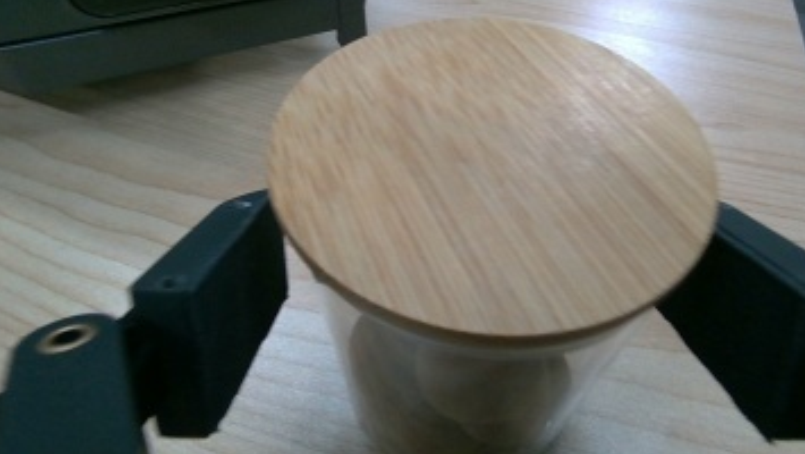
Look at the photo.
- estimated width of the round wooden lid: 6 centimetres
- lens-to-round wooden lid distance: 7 centimetres
